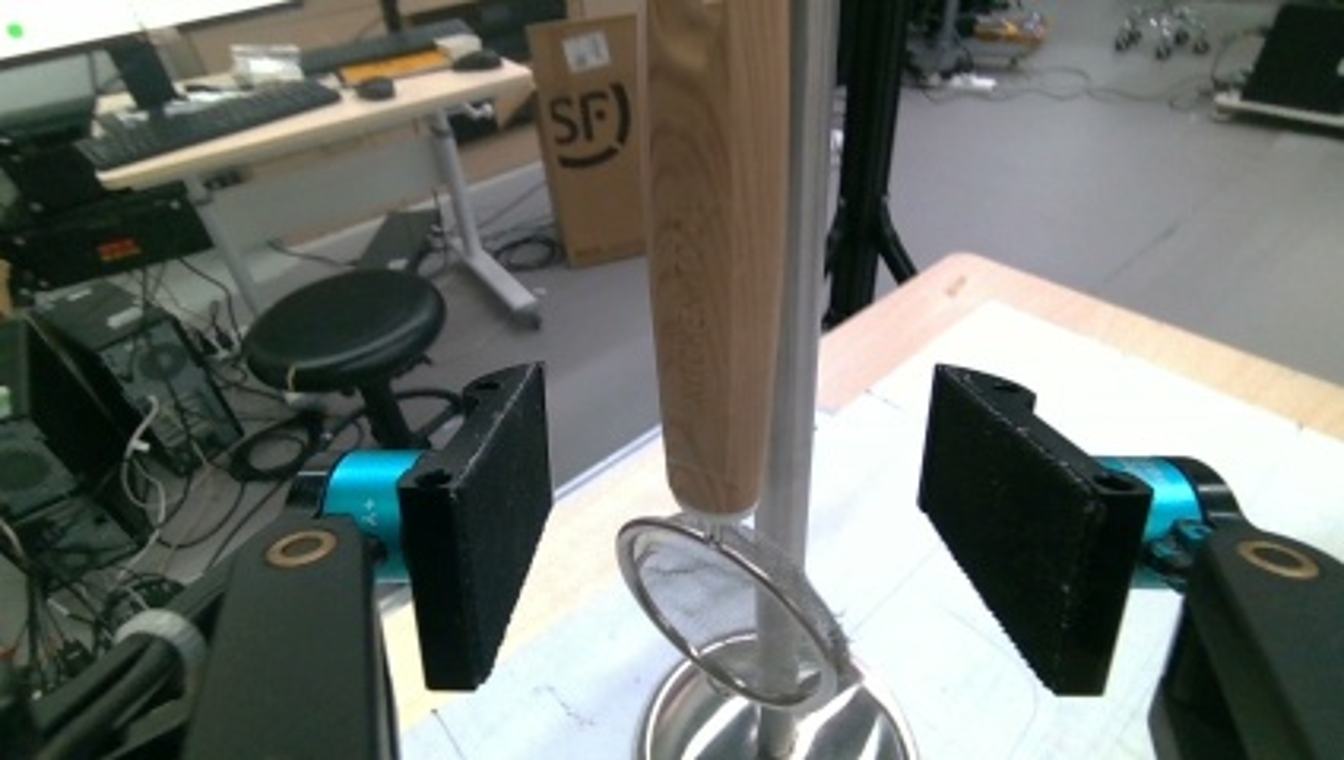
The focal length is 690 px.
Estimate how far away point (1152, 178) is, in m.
2.256
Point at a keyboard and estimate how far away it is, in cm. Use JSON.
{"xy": [156, 134], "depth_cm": 121.6}
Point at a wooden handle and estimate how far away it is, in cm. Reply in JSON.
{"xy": [714, 42], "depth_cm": 9.3}
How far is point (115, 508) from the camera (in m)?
1.262
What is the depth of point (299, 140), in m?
1.240
